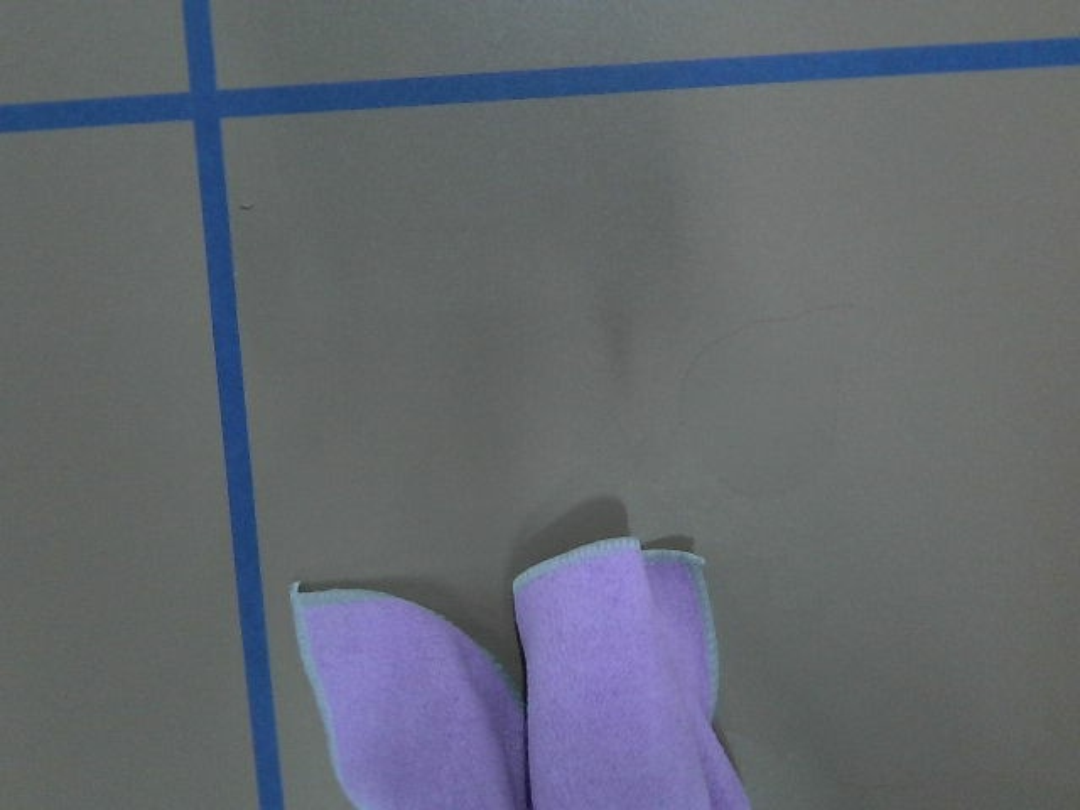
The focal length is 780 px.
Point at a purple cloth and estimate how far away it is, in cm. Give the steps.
Pixel: (426, 724)
Endpoints: (326, 726), (717, 668)
Apparent span = √((717 - 326)² + (726 - 668)²) = 395 px
Physical span ≈ 15.7 cm
Depth = focal length × physical span / apparent span = 780 × 15.7 / 395 = 31.0 cm
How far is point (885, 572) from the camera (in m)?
0.310
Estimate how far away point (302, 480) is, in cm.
30.6
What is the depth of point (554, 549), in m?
0.310
